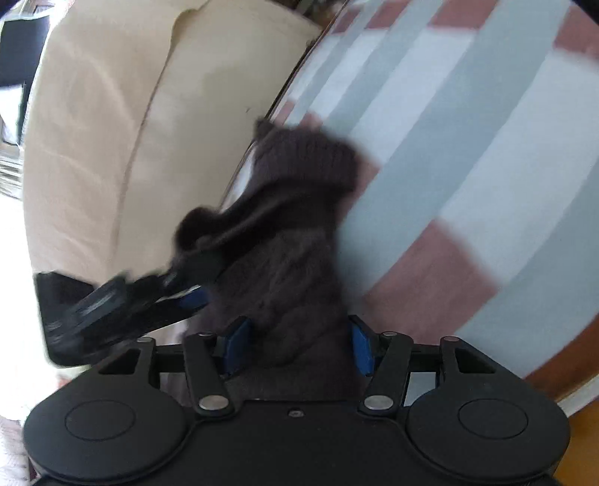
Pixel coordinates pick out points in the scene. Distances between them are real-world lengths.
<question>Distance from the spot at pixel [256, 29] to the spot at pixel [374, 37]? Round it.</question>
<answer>0.31 metres</answer>
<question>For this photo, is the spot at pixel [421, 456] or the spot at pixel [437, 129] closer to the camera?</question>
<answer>the spot at pixel [421, 456]</answer>
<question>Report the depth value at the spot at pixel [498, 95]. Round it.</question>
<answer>0.10 metres</answer>
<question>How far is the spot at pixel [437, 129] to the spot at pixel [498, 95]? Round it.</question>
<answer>0.05 metres</answer>
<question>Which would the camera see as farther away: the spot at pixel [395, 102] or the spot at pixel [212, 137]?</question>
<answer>the spot at pixel [212, 137]</answer>
